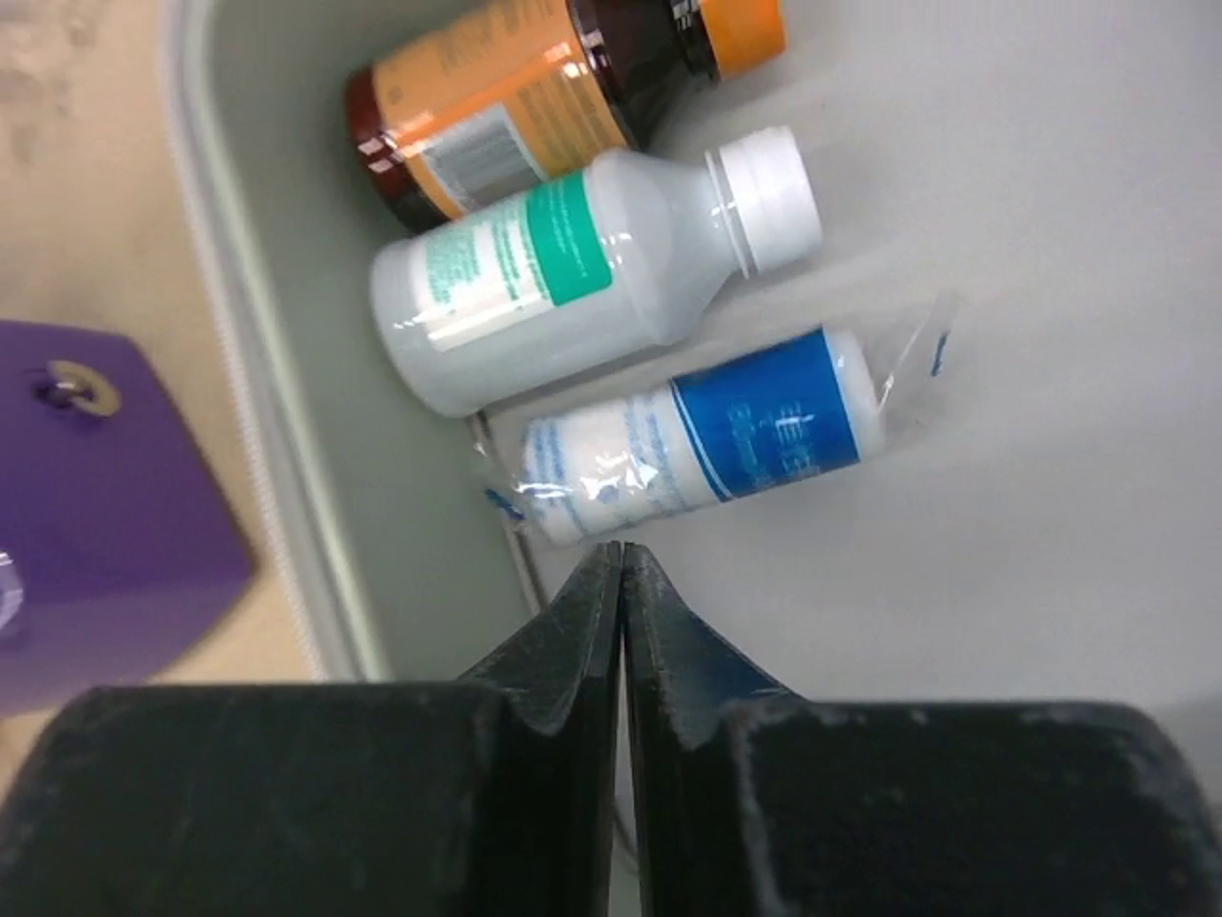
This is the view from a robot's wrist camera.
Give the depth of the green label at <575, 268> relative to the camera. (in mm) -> 159 millimeters.
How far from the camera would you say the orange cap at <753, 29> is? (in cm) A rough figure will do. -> 16 centimeters.
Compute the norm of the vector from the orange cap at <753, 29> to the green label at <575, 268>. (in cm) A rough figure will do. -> 7 centimeters.
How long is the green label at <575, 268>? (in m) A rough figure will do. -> 0.03 meters.
